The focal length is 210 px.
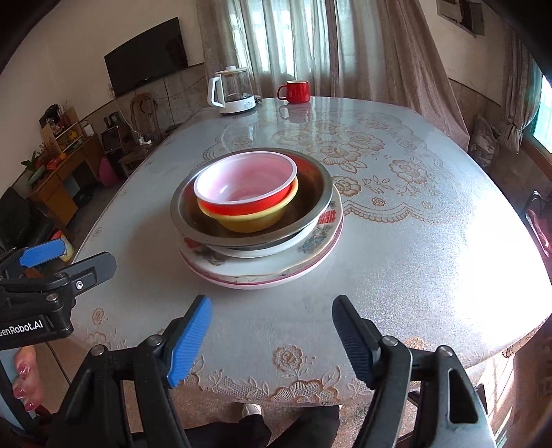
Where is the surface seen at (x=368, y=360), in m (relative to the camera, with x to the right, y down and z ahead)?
(0.037, 0.046, 0.066)

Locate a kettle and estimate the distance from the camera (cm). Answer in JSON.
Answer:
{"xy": [233, 91], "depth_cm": 58.1}

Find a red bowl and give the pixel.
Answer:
[247, 193]

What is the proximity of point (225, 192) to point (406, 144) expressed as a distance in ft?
1.521

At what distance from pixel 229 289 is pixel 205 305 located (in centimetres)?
11.8

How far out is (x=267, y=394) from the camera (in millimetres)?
150

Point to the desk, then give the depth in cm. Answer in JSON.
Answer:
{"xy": [431, 241], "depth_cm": 23.0}

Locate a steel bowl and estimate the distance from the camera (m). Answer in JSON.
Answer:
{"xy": [312, 193], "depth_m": 0.221}

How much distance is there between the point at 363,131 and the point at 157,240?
0.537 m

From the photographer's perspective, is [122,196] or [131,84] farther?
[131,84]

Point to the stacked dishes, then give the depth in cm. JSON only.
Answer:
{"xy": [255, 221], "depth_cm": 20.0}

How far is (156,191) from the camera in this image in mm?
368

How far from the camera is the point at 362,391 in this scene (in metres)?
0.140

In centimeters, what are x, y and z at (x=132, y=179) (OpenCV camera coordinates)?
(-34.7, -15.3, 43.1)

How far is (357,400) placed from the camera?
0.443 ft

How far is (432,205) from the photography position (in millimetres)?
273

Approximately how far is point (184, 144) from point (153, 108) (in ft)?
6.269

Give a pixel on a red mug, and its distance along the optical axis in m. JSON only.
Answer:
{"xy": [295, 91], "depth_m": 0.628}

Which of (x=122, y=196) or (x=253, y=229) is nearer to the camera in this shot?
(x=253, y=229)

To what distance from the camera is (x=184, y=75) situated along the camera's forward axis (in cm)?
147.5

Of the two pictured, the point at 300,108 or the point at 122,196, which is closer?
the point at 122,196

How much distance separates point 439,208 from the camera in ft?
0.882

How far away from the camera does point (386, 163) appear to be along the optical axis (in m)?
0.357
